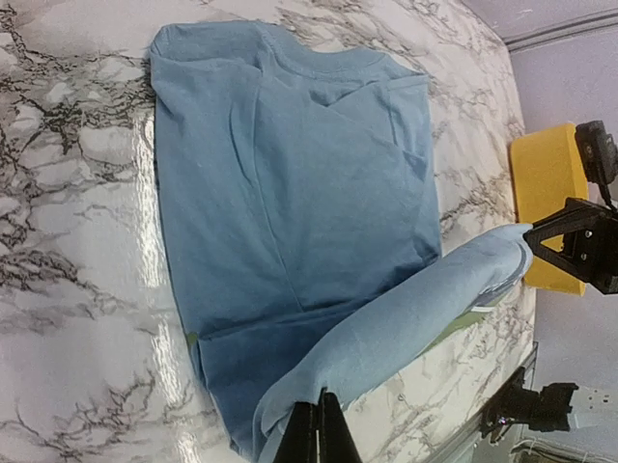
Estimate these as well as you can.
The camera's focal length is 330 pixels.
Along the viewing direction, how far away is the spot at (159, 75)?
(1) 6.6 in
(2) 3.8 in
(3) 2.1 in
1
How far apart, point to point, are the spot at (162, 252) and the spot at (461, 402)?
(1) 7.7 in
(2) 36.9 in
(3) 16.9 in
3
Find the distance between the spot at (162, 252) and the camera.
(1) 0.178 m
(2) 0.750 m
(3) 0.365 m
1
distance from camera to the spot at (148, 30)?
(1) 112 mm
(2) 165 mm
2
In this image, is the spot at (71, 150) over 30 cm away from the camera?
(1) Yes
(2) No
2
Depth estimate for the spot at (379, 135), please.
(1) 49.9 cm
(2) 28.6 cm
2
